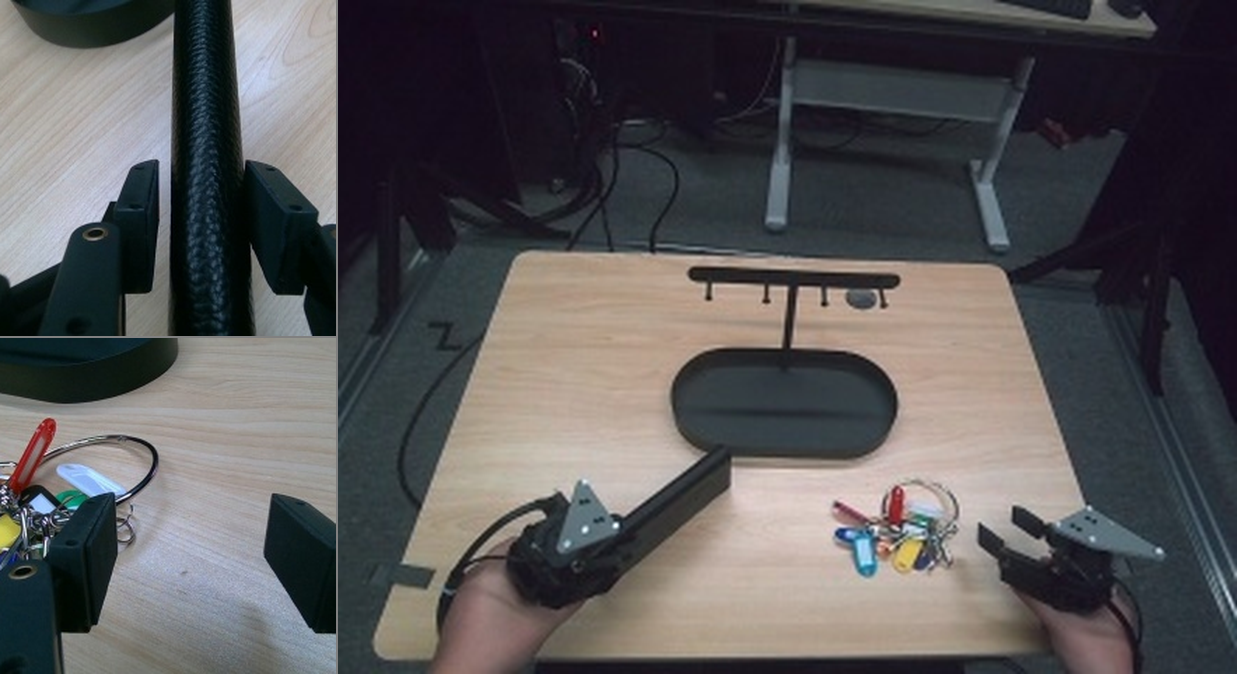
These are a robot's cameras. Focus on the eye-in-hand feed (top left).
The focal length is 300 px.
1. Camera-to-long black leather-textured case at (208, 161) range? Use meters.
0.094 m
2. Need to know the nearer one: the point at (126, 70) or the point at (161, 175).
the point at (161, 175)
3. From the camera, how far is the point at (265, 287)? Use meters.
0.150 m
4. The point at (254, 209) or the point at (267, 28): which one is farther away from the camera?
the point at (267, 28)
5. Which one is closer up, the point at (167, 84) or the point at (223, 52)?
the point at (223, 52)
